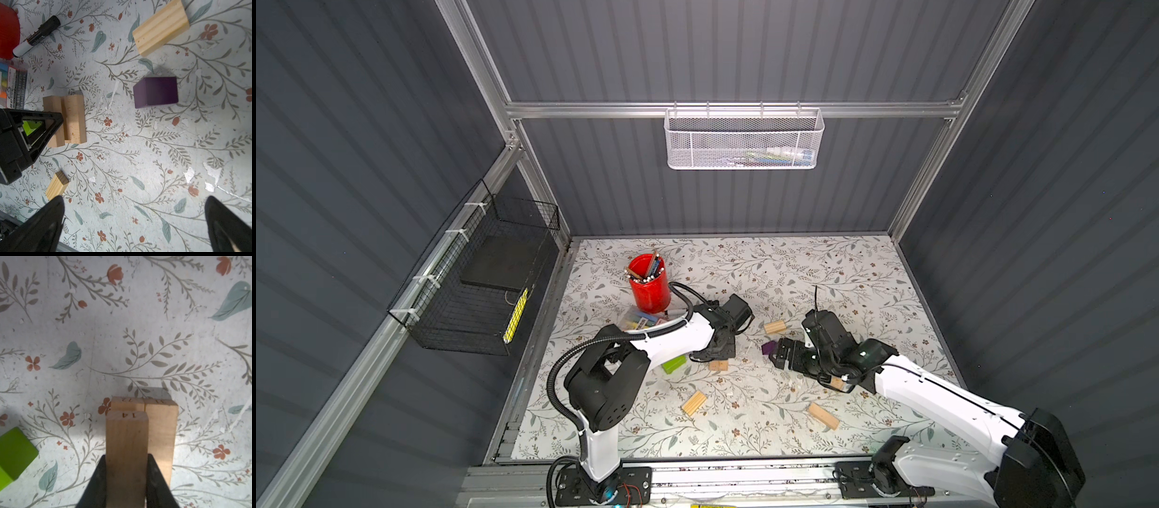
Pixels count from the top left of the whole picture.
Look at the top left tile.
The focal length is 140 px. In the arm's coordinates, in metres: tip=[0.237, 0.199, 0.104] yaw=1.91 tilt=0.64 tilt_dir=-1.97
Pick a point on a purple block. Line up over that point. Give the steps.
Purple block: pixel (155, 91)
Going straight down, the gripper lands at: (169, 161)
Error right in the picture ≈ -0.011 m
Error up in the picture ≈ 0.079 m
Picture right, in the arm's axes = (cos(yaw), sin(yaw)) = (cos(1.91), sin(1.91)) = (-0.333, 0.943)
Picture up, in the arm's axes = (-sin(yaw), cos(yaw)) = (-0.943, -0.333)
Move = error right × picture right + error up × picture up = -0.011 × (-0.333, 0.943) + 0.079 × (-0.943, -0.333) = (-0.071, -0.037) m
Goal = tip + move = (0.237, 0.199) + (-0.071, -0.037) = (0.166, 0.162) m
Length of the move = √((-0.071)² + (-0.037)²) = 0.080 m
Already lined up (within 0.02 m)? 0.080 ≥ 0.02, so no
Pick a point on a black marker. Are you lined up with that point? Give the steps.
Black marker: pixel (36, 36)
Going straight down, the gripper lands at: (169, 161)
Error right in the picture ≈ -0.240 m
Error up in the picture ≈ 0.191 m
Picture right, in the arm's axes = (cos(yaw), sin(yaw)) = (cos(1.91), sin(1.91)) = (-0.333, 0.943)
Picture up, in the arm's axes = (-sin(yaw), cos(yaw)) = (-0.943, -0.333)
Move = error right × picture right + error up × picture up = -0.240 × (-0.333, 0.943) + 0.191 × (-0.943, -0.333) = (-0.100, -0.290) m
Goal = tip + move = (0.237, 0.199) + (-0.100, -0.290) = (0.137, -0.091) m
Length of the move = √((-0.100)² + (-0.290)²) = 0.307 m
Lined up (within 0.02 m)? 0.307 ≥ 0.02, so no
